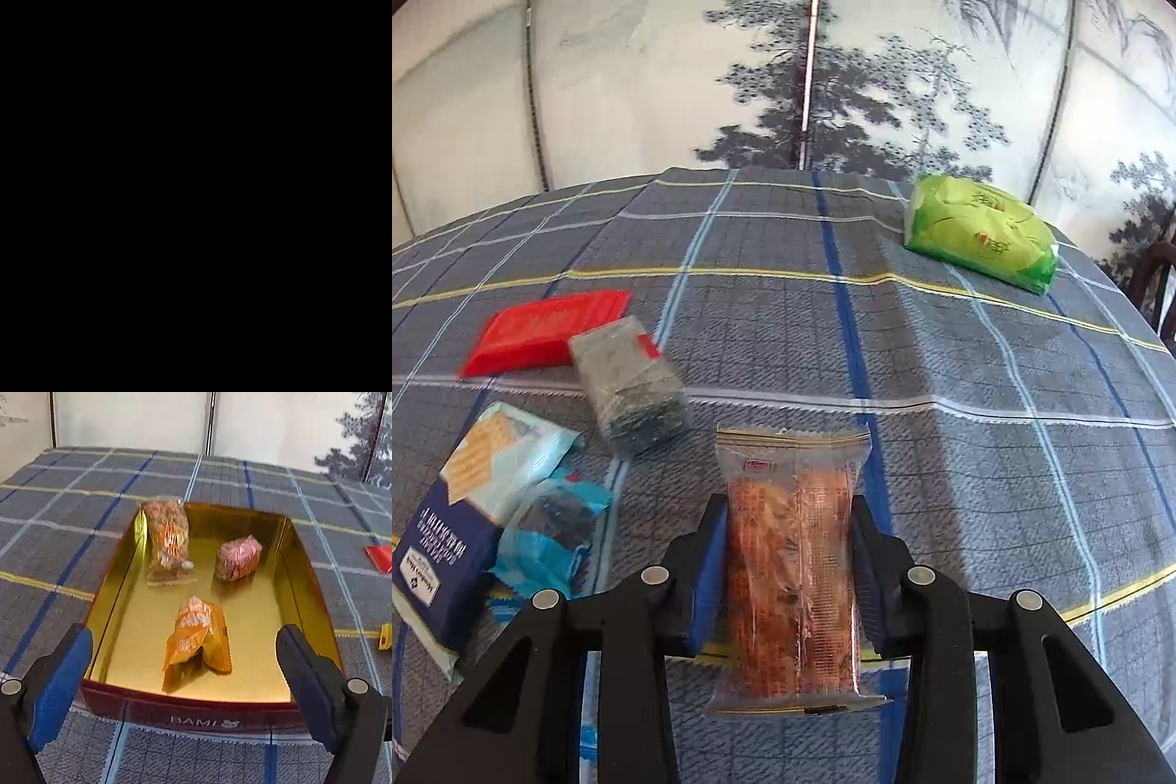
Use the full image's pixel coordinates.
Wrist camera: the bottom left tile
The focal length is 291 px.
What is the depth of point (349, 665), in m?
0.220
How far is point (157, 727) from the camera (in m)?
0.174
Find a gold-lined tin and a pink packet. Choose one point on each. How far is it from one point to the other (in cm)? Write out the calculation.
Gold-lined tin: at (300, 570), depth ~ 27.7 cm
Pink packet: at (238, 557), depth ~ 28.9 cm
Difference across the image ~ 6.5 cm
Depth difference = 28.9 - 27.7 = 1.2 cm
Straight-line distance = sqrt(difference across the image**2 + depth difference**2) = sqrt(6.5**2 + 1.2**2) = 6.6 cm
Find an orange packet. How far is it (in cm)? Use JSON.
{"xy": [199, 636], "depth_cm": 20.2}
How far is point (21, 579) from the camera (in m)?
0.280
